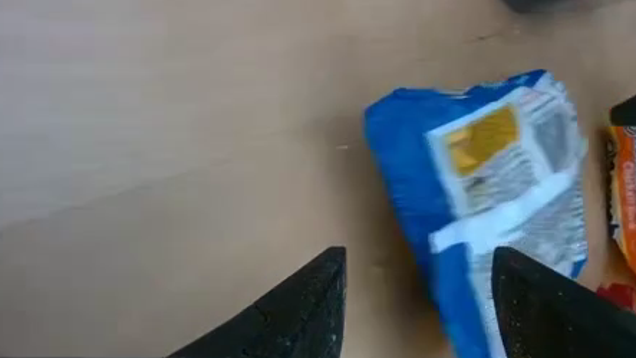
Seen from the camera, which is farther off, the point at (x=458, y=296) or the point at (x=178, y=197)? point at (x=458, y=296)
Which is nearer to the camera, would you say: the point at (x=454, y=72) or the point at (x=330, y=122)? point at (x=330, y=122)
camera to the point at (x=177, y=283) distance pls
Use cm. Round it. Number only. 11
